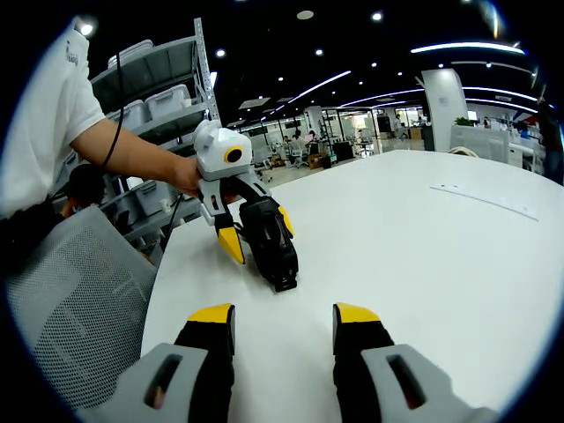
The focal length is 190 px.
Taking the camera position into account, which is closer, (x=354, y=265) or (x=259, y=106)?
(x=354, y=265)

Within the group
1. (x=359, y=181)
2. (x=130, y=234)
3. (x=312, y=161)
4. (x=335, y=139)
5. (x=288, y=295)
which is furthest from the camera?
(x=335, y=139)

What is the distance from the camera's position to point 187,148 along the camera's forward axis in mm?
1815

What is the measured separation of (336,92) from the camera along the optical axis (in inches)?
185.07

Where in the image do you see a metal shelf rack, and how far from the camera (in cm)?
[159, 87], 102.2 cm

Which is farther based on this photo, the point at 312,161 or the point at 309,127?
the point at 309,127

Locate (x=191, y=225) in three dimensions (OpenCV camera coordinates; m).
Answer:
(-0.272, 0.021, 0.496)

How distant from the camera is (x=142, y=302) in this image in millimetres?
210

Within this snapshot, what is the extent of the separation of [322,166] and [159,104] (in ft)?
12.99

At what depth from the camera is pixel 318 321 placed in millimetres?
142

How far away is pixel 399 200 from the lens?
1.019 ft

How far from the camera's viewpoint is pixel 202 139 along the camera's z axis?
227 millimetres

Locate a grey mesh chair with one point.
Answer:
(70,290)

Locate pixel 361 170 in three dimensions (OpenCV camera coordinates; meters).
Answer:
(0.265, -0.164, 0.591)

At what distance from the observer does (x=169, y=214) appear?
92.1 centimetres

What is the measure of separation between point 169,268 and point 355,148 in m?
5.21

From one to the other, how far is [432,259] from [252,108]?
237.91 inches

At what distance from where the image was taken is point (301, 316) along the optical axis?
0.15 meters

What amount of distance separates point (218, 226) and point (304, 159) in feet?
15.82
